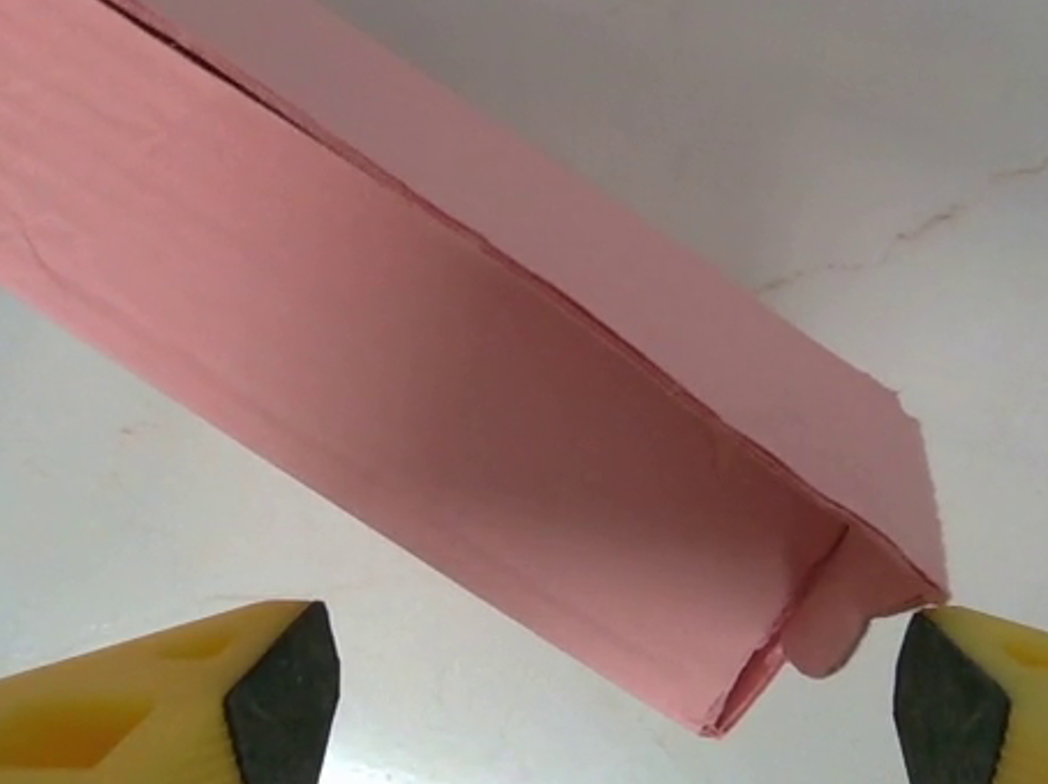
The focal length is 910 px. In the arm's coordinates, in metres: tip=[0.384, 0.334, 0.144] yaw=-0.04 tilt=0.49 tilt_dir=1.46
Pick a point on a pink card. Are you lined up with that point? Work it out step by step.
Pink card: at (116, 114)
Spot straight below the gripper: (608, 582)
Error right in the image ≈ -0.066 m
Error up in the image ≈ 0.061 m
Image right, in the arm's axes = (cos(yaw), sin(yaw)) = (cos(-0.04), sin(-0.04)) = (0.999, -0.040)
Image up, in the arm's axes = (-sin(yaw), cos(yaw)) = (0.040, 0.999)
Move = error right * image right + error up * image up = -0.066 * (0.999, -0.040) + 0.061 * (0.040, 0.999) = (-0.063, 0.064) m
Goal = tip + move = (0.384, 0.334) + (-0.063, 0.064) = (0.321, 0.398) m
Length of the move = sqrt((-0.063)^2 + 0.064^2) = 0.090 m
Lined up (within 0.02 m)? 0.090 >= 0.02, so no
